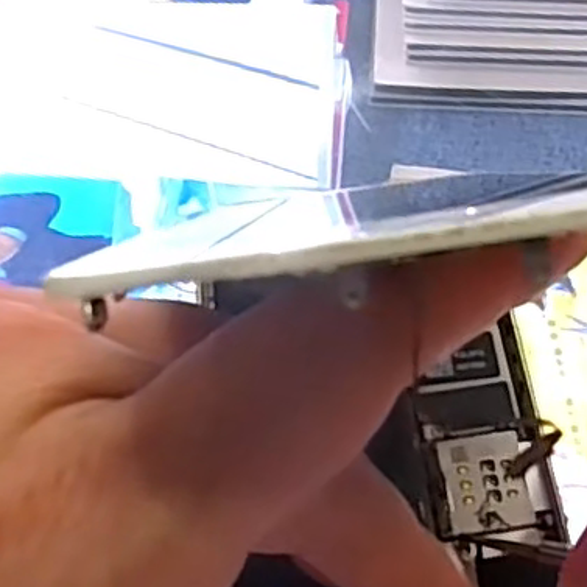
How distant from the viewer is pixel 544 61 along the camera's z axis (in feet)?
1.675

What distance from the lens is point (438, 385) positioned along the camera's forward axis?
6.55 inches

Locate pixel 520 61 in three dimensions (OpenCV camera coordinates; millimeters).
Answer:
(133, -136, 511)

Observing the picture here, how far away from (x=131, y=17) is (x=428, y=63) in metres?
0.170

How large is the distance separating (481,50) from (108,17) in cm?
21.0

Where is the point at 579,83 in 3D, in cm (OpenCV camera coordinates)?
(17.1, -12.5, 51.8)

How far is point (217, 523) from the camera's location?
85 mm

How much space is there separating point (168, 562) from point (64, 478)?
0.012 meters

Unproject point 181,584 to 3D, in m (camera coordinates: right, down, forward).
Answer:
(-0.010, 0.025, 0.084)

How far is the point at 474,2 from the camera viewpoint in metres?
0.483

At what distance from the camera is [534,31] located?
498 mm

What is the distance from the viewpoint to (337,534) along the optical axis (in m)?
0.118

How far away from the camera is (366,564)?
12.4 cm

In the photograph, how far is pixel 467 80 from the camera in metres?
0.518

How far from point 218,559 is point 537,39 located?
0.473 metres

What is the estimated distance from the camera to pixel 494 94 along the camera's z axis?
526 millimetres
